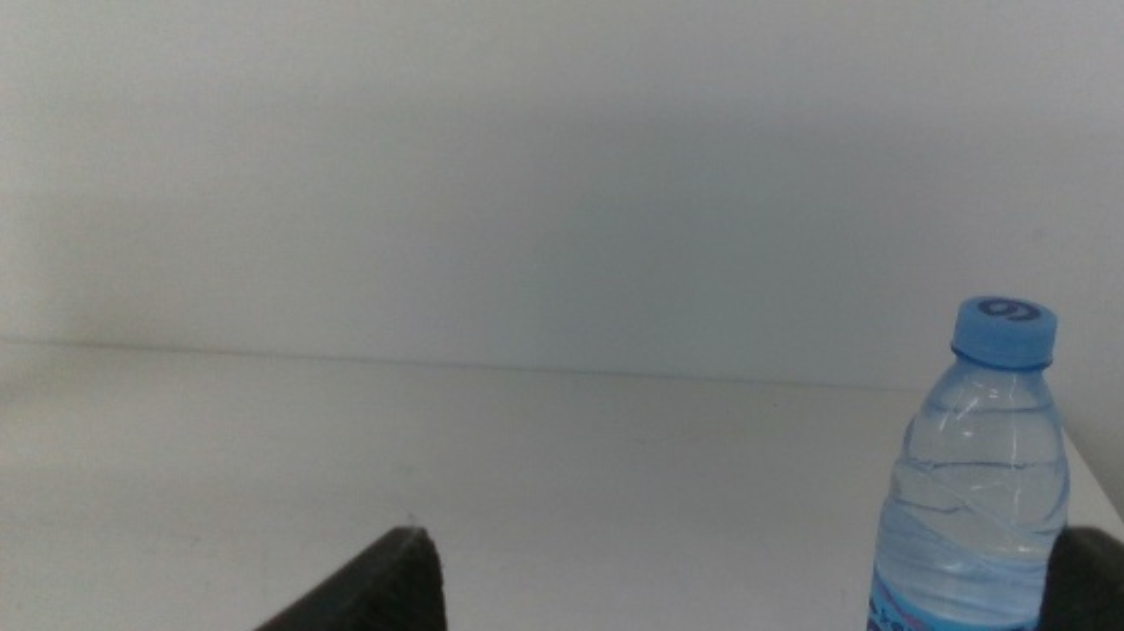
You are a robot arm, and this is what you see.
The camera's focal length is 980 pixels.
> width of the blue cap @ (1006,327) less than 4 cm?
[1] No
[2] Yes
[2] Yes
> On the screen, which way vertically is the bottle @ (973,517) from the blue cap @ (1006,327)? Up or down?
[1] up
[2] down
[2] down
